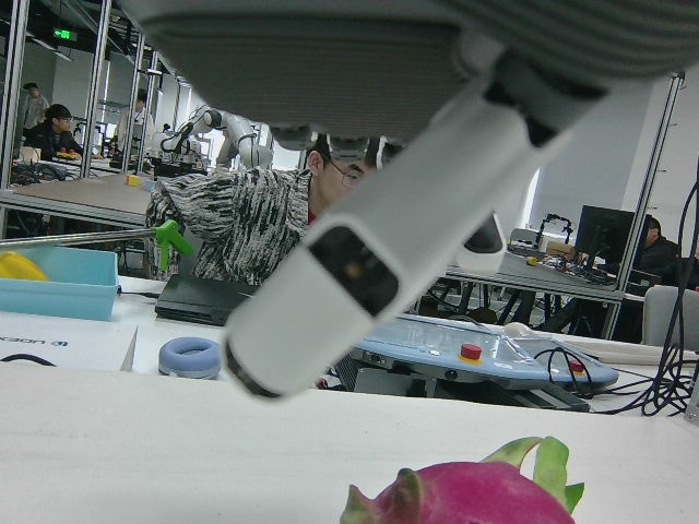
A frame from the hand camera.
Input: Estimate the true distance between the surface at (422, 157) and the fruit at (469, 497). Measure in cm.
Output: Straight line: 21.2 cm.
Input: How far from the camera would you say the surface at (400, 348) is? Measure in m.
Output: It's 0.723 m away.
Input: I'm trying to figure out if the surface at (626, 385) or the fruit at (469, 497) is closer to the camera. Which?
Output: Closer: the fruit at (469, 497)
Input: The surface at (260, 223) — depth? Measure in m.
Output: Roughly 1.209 m.
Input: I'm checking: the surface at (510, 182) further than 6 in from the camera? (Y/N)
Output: N.
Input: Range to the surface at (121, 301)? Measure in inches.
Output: I'd say 38.4 in.
